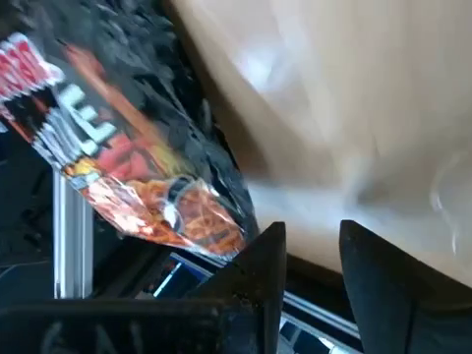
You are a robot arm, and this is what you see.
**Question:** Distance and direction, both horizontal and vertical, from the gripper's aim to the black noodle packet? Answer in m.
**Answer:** left by 0.068 and up by 0.054

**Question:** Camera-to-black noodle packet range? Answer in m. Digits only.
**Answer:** 0.090

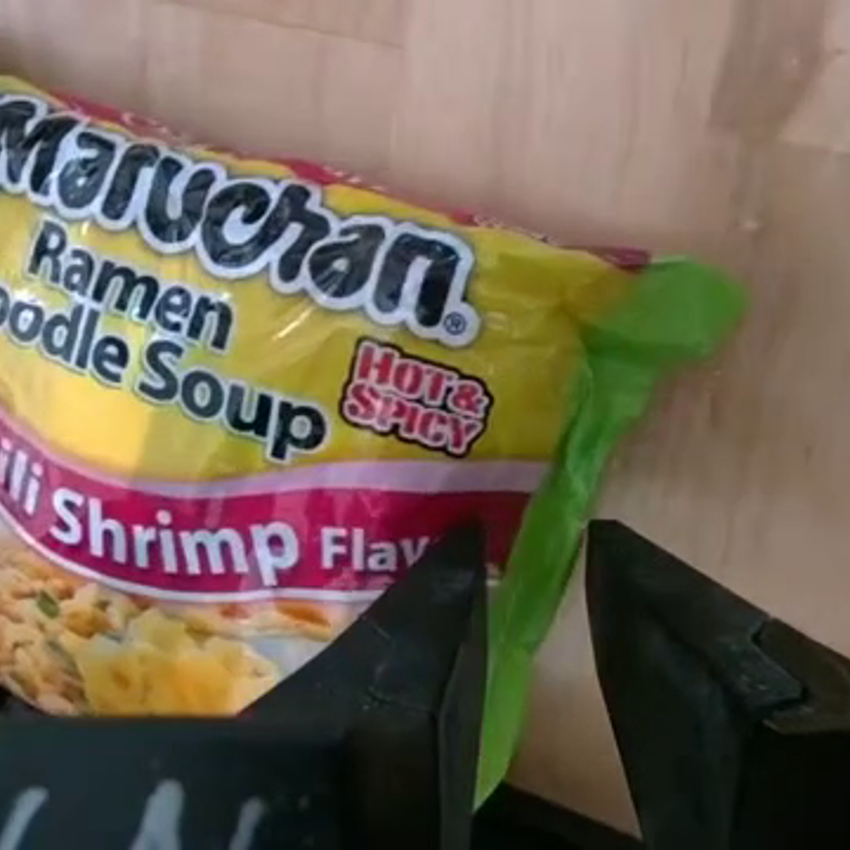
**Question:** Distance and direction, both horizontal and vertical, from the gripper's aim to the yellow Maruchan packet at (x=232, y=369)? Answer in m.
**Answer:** left by 0.041 and up by 0.029

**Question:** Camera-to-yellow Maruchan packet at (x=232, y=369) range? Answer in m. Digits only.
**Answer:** 0.099

